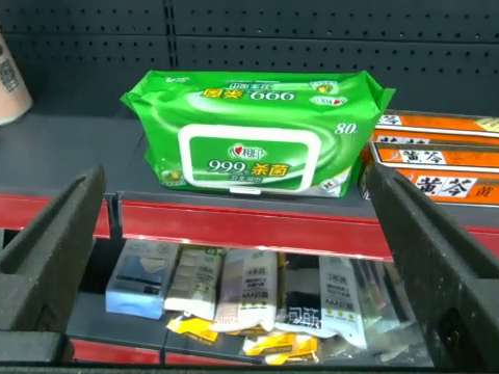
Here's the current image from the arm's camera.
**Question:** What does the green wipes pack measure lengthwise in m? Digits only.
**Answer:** 0.192

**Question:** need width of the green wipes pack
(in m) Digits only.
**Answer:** 0.115

